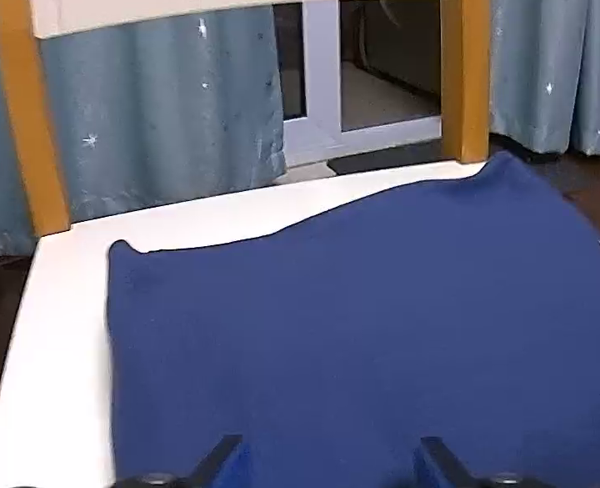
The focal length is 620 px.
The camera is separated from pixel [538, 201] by 30.3 cm.
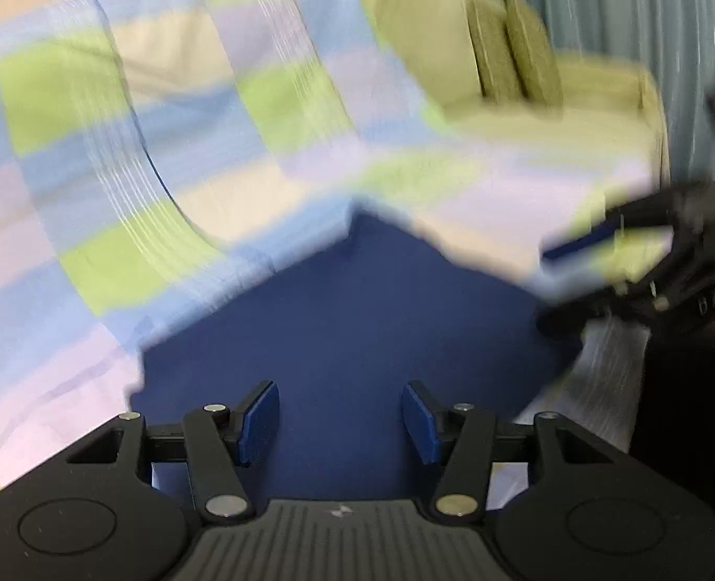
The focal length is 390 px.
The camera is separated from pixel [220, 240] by 44.8 cm.
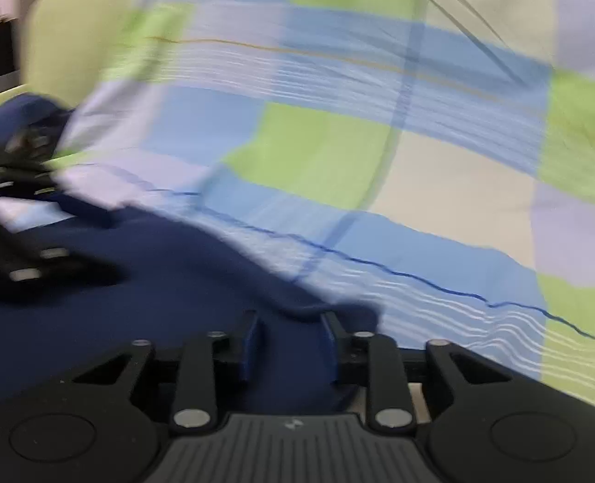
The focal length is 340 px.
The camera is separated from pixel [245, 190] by 31.4 cm.
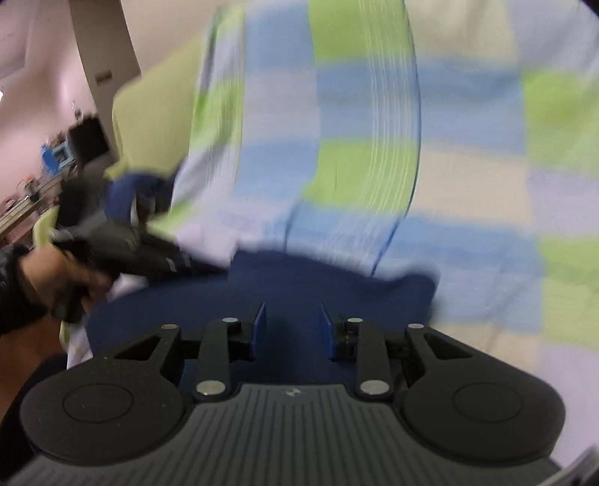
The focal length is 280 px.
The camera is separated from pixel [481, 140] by 32.2 cm.
